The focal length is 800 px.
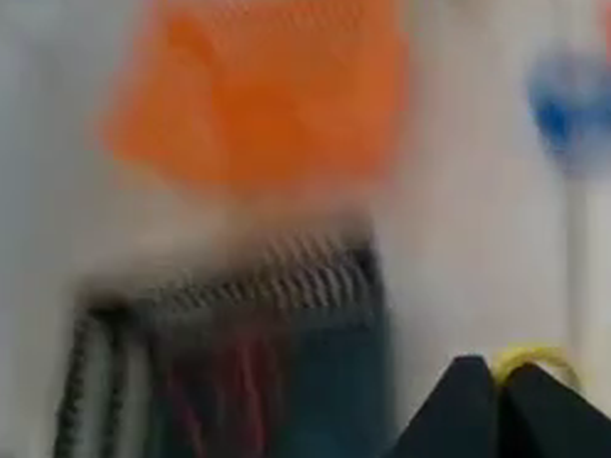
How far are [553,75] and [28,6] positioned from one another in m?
0.419

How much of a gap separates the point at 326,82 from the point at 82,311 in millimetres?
185

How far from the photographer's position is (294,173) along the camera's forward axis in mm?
415

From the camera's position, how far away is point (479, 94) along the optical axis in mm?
419

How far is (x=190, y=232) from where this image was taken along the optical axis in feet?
1.510

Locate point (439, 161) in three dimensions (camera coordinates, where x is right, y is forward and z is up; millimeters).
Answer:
(70, 410, 35)

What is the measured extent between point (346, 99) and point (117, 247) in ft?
0.517

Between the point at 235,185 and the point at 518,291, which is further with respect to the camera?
the point at 235,185

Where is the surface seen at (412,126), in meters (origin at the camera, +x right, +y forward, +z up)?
(0.059, 0.428, 0.055)

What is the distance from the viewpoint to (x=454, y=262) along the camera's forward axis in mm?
379

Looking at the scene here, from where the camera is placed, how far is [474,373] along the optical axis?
0.098m

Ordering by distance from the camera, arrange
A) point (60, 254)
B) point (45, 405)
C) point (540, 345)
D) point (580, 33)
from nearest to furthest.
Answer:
1. point (540, 345)
2. point (580, 33)
3. point (45, 405)
4. point (60, 254)

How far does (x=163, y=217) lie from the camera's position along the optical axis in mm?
475

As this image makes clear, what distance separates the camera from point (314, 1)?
443 millimetres

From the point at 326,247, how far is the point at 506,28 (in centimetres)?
17.6

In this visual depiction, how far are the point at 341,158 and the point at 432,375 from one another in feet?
0.370

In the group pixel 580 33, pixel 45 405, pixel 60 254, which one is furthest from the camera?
pixel 60 254

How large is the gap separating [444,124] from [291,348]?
142 millimetres

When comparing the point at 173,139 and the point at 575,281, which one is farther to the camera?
the point at 173,139

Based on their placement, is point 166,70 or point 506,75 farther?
point 166,70

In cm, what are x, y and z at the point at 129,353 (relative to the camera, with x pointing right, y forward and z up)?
(-8.6, 41.0, -6.2)

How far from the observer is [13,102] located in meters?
0.589

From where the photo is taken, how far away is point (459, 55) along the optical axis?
0.437m
